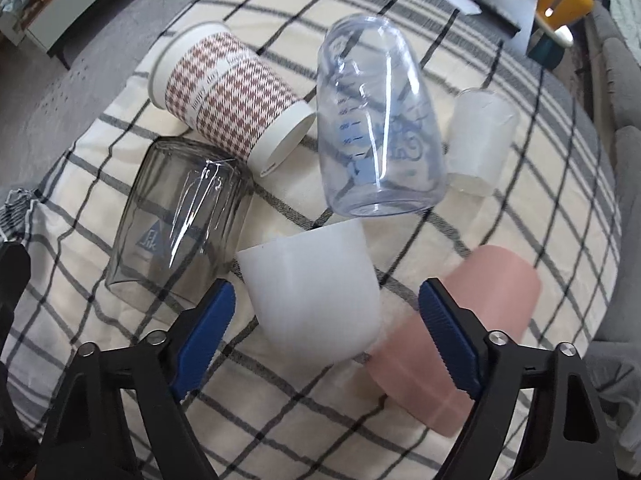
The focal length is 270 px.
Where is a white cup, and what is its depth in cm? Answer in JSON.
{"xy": [312, 283], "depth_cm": 10.9}
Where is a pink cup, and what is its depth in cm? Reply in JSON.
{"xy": [494, 283], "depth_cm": 12.3}
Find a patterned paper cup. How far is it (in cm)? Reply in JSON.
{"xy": [207, 78], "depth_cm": 12.3}
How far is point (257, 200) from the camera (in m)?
0.174
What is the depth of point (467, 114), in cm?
15.7
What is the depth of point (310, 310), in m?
0.110
